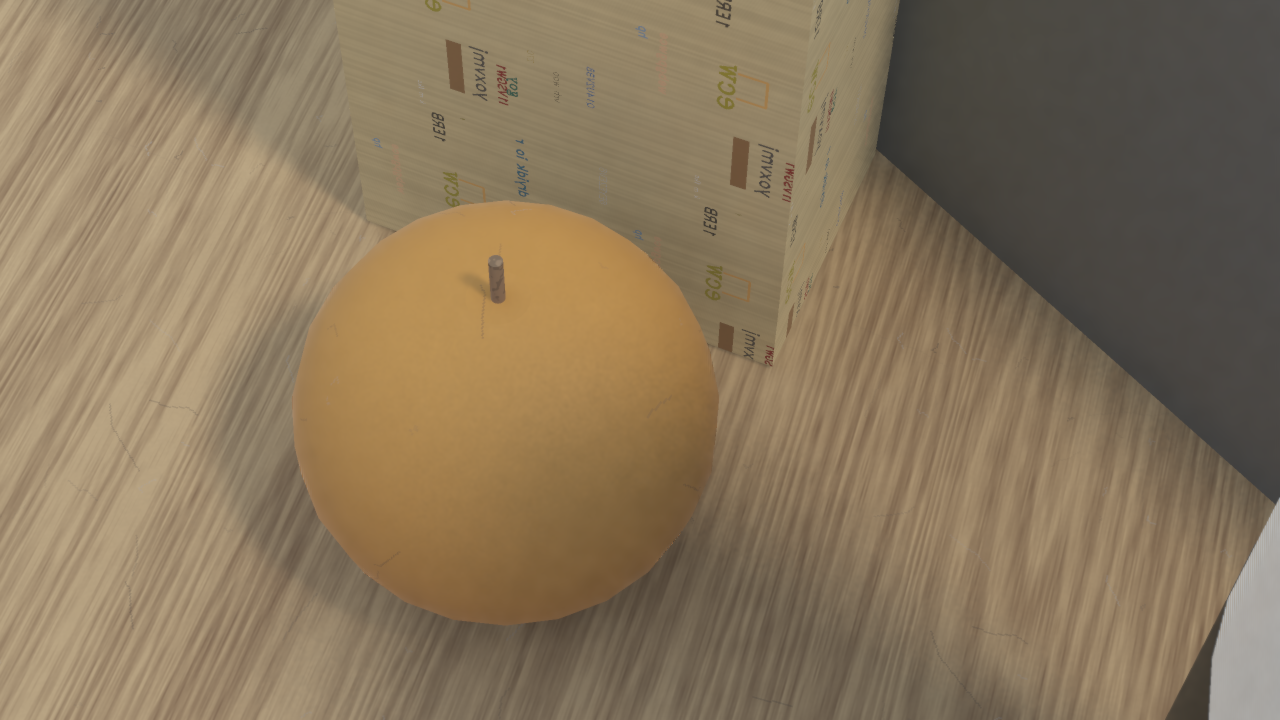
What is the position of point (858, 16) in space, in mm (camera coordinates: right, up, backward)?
(40, 63, -386)

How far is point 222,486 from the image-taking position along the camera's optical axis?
0.41m

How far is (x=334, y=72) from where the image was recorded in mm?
476

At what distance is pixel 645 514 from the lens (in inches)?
14.17

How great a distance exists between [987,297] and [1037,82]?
0.06m

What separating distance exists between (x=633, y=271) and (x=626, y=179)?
0.04m

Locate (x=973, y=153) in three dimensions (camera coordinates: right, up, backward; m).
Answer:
(0.068, 0.042, -0.435)

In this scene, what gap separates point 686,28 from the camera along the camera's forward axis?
361 mm

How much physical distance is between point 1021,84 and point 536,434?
12.8 cm

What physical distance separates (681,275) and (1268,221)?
11.3 cm

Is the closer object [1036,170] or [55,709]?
[55,709]

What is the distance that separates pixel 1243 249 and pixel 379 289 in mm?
154

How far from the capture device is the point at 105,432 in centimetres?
42.1

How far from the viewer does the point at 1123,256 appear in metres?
0.41

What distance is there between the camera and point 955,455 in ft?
1.38

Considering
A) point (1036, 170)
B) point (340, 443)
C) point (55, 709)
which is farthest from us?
point (1036, 170)

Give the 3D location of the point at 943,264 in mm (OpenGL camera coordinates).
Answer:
(64, 20, -447)

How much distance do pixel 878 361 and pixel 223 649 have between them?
0.14m

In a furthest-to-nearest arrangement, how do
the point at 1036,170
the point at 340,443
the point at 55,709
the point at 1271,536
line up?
the point at 1036,170
the point at 55,709
the point at 340,443
the point at 1271,536

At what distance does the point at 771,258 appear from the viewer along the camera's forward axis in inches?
15.84

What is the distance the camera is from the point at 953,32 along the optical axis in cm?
41.7

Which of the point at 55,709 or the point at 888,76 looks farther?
the point at 888,76

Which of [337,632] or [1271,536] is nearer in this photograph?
[1271,536]
